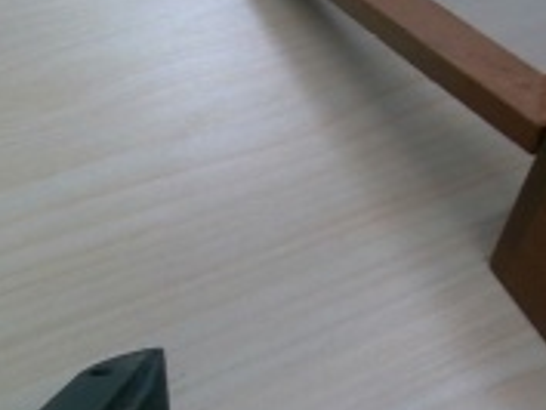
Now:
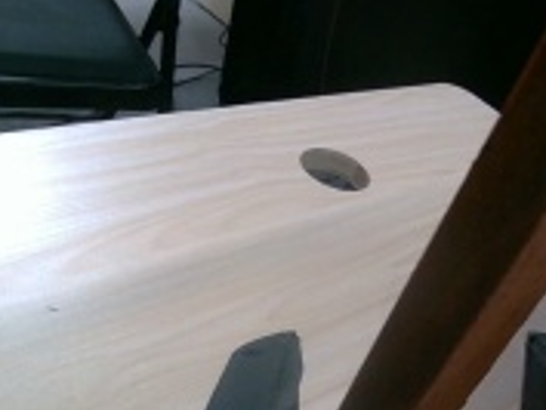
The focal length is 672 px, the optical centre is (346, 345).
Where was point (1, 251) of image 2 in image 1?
out of view
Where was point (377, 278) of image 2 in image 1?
out of view
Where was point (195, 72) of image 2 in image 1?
out of view
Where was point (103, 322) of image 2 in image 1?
out of view
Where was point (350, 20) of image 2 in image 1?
out of view
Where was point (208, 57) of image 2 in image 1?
out of view
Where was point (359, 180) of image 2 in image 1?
out of view
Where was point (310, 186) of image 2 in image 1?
out of view
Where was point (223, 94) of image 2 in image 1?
out of view
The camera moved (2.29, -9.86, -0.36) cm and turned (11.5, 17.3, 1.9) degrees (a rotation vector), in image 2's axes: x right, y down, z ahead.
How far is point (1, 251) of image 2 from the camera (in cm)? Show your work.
Match in image 1: out of view, so can't triangulate
Depth: about 30.6 cm
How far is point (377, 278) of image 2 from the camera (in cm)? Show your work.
Match in image 1: out of view, so can't triangulate
Depth: about 38.6 cm
